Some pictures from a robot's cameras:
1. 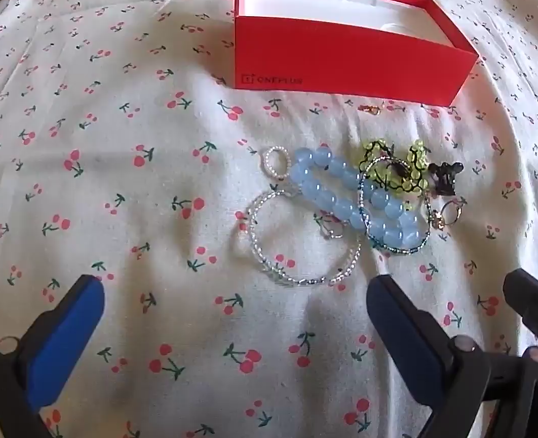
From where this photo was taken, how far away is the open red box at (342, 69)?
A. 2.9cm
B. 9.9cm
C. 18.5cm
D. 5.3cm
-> C
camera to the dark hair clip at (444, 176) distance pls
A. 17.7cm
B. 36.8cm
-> A
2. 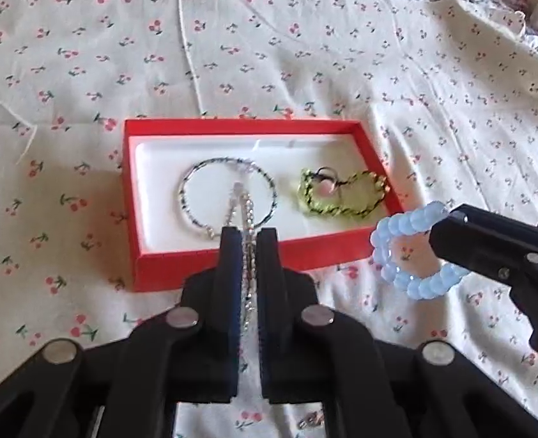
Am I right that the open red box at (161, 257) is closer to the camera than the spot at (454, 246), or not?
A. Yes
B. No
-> B
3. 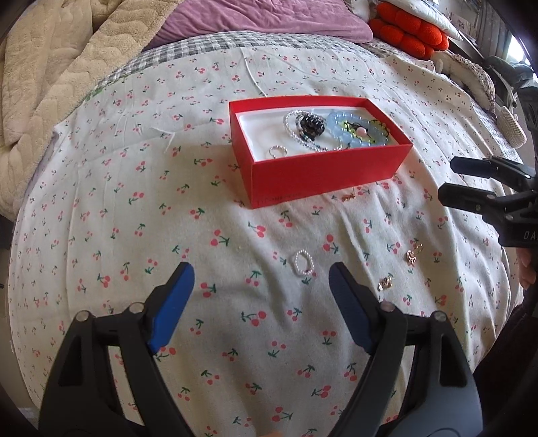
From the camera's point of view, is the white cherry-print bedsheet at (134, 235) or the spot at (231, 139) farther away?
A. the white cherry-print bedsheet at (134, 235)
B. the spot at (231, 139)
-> B
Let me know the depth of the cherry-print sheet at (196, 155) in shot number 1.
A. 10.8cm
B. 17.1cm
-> B
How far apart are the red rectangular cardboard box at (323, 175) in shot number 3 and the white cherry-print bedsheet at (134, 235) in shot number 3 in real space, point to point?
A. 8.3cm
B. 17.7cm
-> B
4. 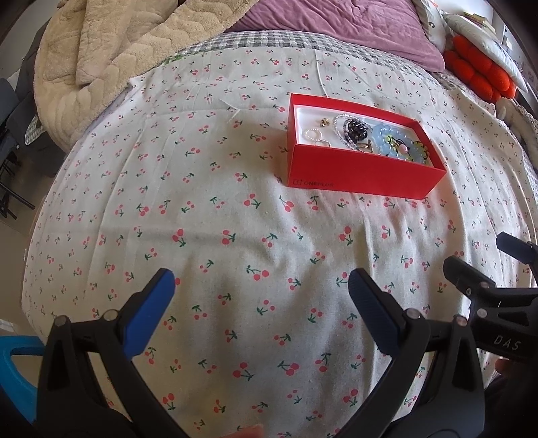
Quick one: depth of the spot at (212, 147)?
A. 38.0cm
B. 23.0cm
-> B
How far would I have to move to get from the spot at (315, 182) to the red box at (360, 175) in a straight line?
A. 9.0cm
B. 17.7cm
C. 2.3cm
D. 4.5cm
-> D
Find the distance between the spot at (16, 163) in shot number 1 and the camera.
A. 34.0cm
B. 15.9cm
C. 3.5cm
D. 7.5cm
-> B
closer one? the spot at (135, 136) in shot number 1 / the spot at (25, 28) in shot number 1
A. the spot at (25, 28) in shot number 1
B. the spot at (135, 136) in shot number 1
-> B
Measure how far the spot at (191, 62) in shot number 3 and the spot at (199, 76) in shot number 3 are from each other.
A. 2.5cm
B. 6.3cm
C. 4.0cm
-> C
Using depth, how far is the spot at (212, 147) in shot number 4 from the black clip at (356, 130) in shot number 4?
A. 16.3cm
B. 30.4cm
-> A
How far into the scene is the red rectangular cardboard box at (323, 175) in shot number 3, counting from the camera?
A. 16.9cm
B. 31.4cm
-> A
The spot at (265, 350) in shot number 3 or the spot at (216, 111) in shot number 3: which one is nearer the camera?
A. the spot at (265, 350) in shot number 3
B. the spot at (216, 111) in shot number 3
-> A
